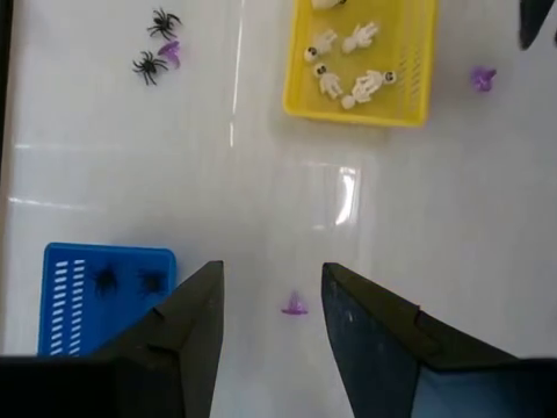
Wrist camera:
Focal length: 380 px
Which way should the yellow basket at [364, 58] slide to get farther from the centre of the photo, left or right?
right

Starting at the middle of the photo, does the path to the blue basket at [108, 308] head away from or towards the right border?
away from

Sliding the yellow basket at [364, 58] straight sideways out of the frame, which way is the shorter trip, left or right?
right

